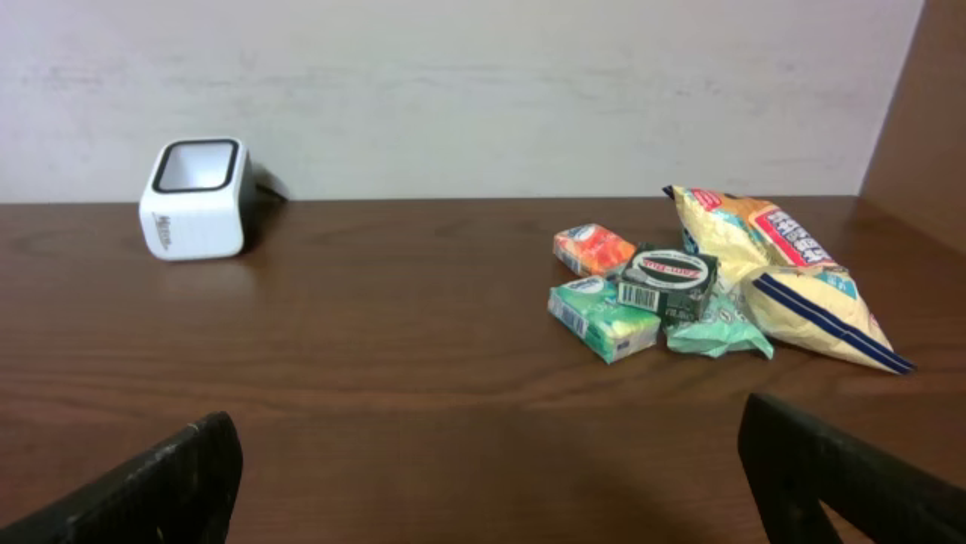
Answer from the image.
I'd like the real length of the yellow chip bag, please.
About 0.20 m, I think.
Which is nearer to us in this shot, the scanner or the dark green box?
The dark green box is in front.
